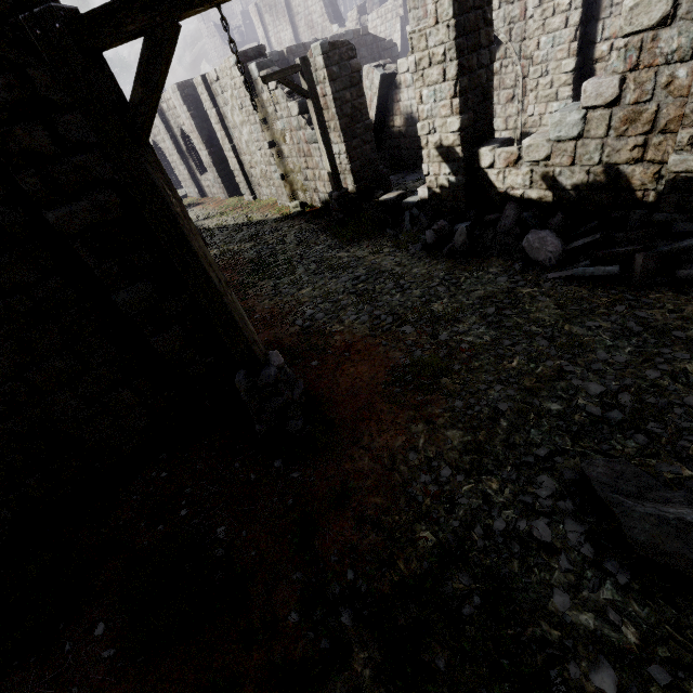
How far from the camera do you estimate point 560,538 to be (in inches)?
131

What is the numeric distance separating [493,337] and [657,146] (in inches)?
171

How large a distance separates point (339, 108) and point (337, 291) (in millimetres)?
6622

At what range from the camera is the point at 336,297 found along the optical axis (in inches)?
329

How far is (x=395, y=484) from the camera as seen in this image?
13.7 feet

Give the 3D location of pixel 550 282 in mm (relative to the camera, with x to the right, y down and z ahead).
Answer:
(3923, -1238, 6660)

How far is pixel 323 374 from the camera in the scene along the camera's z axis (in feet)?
20.2

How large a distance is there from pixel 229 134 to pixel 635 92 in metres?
17.9

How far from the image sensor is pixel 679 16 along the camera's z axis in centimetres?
498

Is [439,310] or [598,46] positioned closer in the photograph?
[439,310]

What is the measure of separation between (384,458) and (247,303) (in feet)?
20.4

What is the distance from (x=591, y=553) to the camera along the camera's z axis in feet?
10.3

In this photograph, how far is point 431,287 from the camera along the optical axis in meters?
7.60

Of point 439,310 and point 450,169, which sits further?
point 450,169

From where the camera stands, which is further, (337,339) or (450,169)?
(450,169)

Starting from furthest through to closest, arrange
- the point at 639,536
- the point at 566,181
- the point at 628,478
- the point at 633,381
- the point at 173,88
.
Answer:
the point at 173,88 > the point at 566,181 > the point at 633,381 > the point at 628,478 > the point at 639,536

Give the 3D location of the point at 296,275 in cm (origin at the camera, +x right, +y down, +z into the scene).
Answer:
(-146, -205, 1002)

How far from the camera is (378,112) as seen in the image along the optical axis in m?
15.9

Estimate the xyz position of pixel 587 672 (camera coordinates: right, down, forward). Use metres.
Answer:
(1.81, 2.45, 2.60)

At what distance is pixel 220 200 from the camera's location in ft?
76.5

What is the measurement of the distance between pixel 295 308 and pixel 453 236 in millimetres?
4439

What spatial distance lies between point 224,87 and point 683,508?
20379mm

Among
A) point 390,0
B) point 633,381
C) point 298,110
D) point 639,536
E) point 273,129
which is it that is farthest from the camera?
point 390,0
